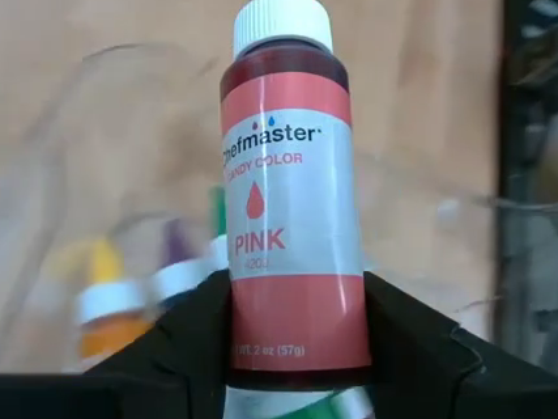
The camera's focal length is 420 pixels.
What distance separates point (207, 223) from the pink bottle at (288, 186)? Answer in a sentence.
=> It's about 16.6 cm.
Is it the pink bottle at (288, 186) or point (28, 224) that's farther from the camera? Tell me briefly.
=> Looks like point (28, 224).
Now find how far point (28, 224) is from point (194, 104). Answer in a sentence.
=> I'd say 13.0 cm.
